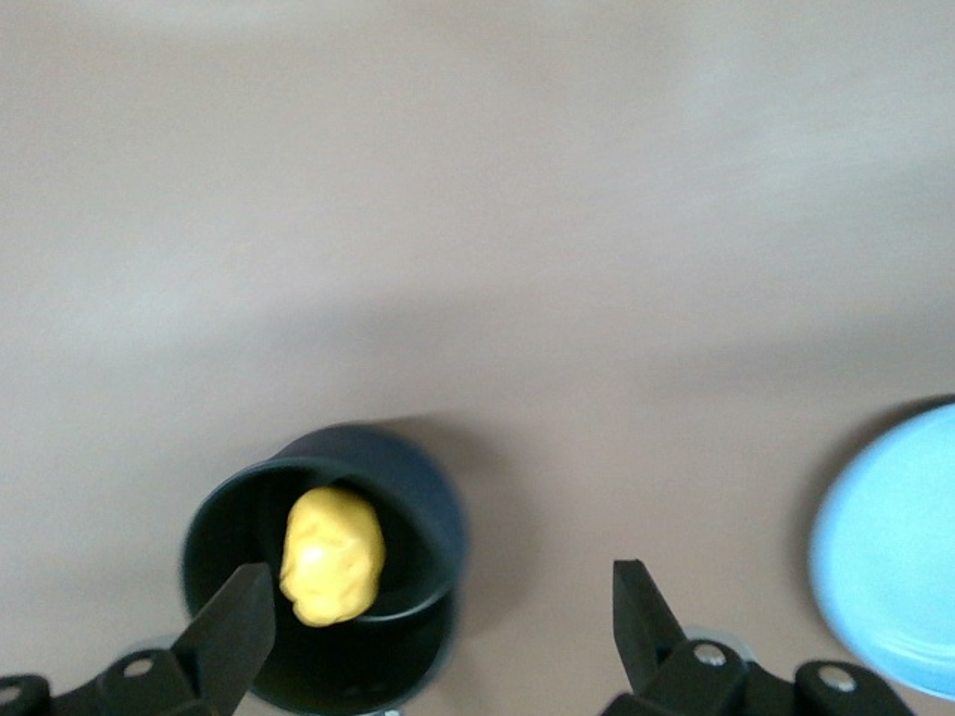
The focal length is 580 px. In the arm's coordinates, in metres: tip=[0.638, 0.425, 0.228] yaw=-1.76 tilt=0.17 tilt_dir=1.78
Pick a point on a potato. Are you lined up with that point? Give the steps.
Potato: at (333, 555)
Where the gripper would land: (514, 389)
Offset right in the picture ≈ -0.106 m
Offset up in the picture ≈ -0.094 m
Picture right, in the arm's axes = (cos(yaw), sin(yaw)) = (cos(-1.76), sin(-1.76)) = (-0.188, -0.982)
Picture up, in the arm's axes = (-sin(yaw), cos(yaw)) = (0.982, -0.188)
Move = offset right × picture right + offset up × picture up = -0.106 × (-0.188, -0.982) + (-0.094) × (0.982, -0.188) = (-0.072, 0.122) m
New position = tip + move = (0.638, 0.425) + (-0.072, 0.122) = (0.566, 0.547) m
Distance to move = √((-0.072)² + 0.122²) = 0.142 m
Lined up (within 0.02 m)? 0.142 ≥ 0.02, so no
